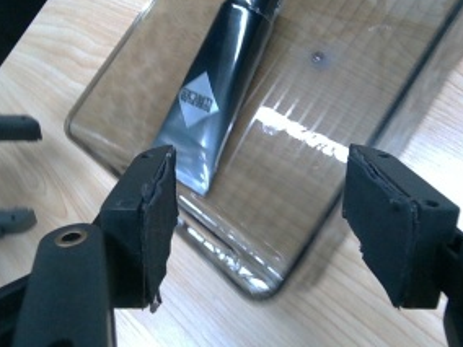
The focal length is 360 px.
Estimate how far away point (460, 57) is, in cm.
20.1
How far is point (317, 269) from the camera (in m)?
0.20
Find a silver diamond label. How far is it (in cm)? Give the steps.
Position in the image: (196, 101)
Edge pixels: (191, 82), (202, 118)
Span in the image = √((202 − 191)² + (118 − 82)²) = 38 px
Real span ≈ 2.6 cm
Depth = focal length × real span / span in the image = 360 × 2.6 / 38 = 24.6 cm
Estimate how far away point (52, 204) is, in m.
0.30
